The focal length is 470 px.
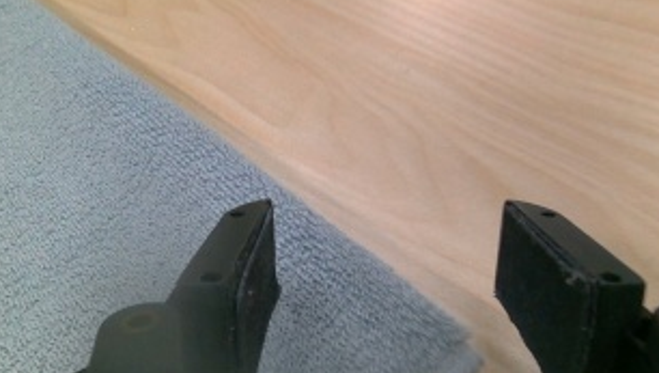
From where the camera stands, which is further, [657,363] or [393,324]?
[393,324]

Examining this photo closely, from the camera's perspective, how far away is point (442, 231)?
0.140 meters

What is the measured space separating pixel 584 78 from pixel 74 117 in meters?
0.198

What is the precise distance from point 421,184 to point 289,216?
4.3 cm

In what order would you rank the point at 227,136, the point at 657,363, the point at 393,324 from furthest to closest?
the point at 227,136, the point at 393,324, the point at 657,363

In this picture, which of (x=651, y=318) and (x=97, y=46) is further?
(x=97, y=46)

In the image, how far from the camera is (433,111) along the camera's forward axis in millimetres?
167

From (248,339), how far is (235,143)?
107 millimetres

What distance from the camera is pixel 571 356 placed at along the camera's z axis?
7.1 centimetres

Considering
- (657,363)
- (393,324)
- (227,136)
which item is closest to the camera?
(657,363)

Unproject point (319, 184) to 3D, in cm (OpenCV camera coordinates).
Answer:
(-0.3, -0.1, 15.7)

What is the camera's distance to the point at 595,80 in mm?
163

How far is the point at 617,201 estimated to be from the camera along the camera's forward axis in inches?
5.39

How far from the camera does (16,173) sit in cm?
18.4

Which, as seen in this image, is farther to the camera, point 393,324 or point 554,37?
point 554,37

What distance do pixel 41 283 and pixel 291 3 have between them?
0.489ft

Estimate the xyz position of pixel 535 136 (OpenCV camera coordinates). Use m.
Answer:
(0.069, -0.016, 0.154)

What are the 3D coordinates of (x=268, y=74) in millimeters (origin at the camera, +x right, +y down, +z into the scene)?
(-24, -45, 190)

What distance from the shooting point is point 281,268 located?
13.1 cm

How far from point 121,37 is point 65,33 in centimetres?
3.2

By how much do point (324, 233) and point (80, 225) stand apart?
8.8cm

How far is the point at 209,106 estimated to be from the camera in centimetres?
18.5

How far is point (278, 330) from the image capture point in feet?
0.381
